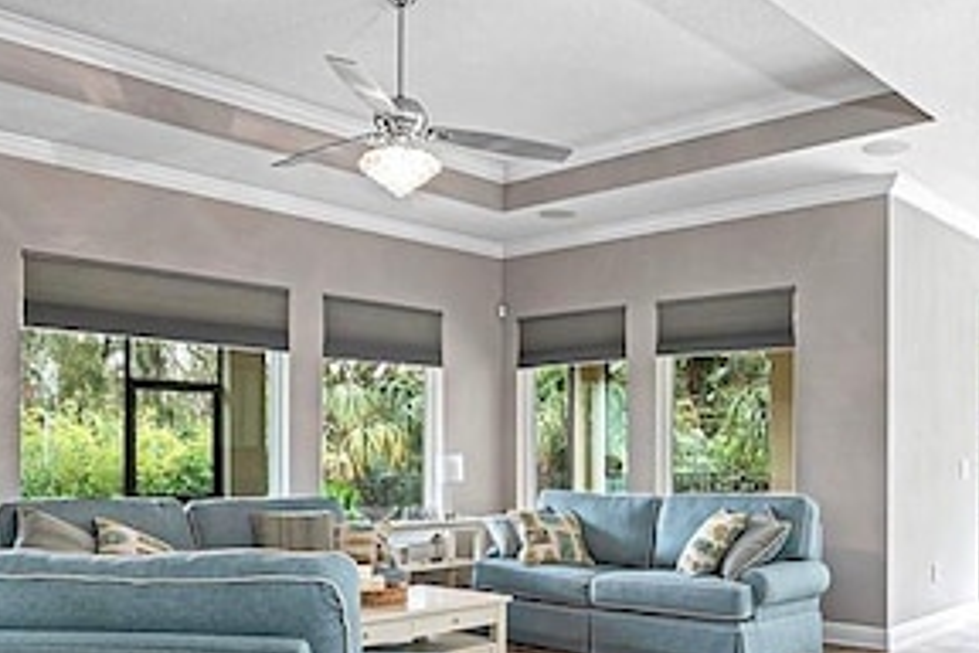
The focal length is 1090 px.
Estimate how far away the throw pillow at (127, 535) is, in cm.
519.1
